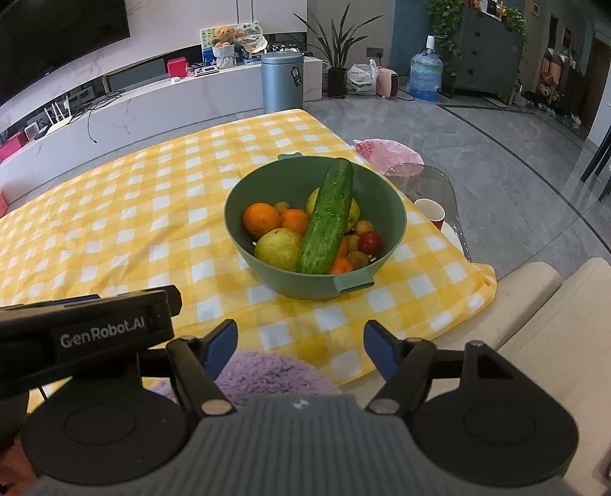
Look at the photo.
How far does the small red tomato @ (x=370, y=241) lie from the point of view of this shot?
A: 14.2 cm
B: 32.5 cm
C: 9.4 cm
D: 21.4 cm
B: 32.5 cm
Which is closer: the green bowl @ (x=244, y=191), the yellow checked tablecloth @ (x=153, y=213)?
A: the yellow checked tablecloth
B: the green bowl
B: the green bowl
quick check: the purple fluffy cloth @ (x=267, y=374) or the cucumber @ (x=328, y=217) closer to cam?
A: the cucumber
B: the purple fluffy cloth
B: the purple fluffy cloth
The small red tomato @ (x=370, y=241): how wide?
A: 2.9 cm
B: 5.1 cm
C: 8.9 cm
A: 2.9 cm
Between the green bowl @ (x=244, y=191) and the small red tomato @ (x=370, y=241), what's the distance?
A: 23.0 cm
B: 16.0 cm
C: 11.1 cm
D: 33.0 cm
B: 16.0 cm
